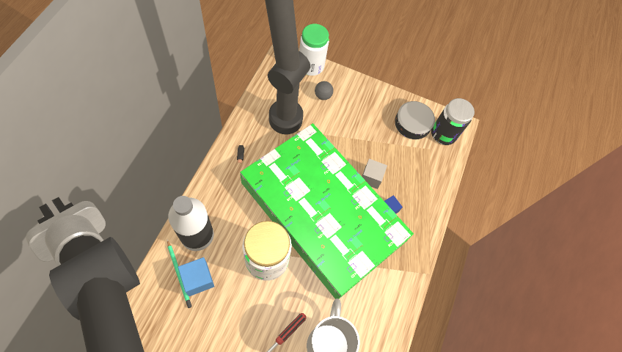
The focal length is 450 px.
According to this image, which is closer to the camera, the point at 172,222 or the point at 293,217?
the point at 172,222

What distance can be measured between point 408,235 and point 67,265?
57.8 centimetres

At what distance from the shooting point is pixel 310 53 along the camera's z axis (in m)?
1.00

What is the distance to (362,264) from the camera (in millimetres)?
843

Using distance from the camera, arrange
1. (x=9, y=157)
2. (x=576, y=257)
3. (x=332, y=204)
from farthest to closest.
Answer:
(x=576, y=257)
(x=332, y=204)
(x=9, y=157)

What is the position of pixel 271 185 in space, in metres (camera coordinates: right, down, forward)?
(-0.077, 0.019, 0.892)

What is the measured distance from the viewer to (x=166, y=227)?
2.948ft

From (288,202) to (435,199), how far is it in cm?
32.4

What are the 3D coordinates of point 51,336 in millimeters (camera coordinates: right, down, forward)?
(-626, 389, 1098)

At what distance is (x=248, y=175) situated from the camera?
35.29 inches

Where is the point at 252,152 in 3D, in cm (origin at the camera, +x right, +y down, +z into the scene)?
(-12.6, -5.2, 98.3)

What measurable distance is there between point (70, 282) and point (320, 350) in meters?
0.45

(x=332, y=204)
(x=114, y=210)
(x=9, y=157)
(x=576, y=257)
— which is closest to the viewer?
(x=9, y=157)

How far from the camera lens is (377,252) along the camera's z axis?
33.65 inches

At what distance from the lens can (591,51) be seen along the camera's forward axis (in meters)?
2.17

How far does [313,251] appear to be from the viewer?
84.5 centimetres

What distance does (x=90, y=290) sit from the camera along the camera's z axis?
0.57 metres

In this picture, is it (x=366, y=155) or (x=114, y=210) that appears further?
(x=114, y=210)

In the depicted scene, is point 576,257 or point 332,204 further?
point 576,257

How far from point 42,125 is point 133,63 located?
25.2 centimetres

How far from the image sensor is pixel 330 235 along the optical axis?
0.86 meters

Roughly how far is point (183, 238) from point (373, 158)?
1.440ft

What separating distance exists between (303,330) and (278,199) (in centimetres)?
24.9
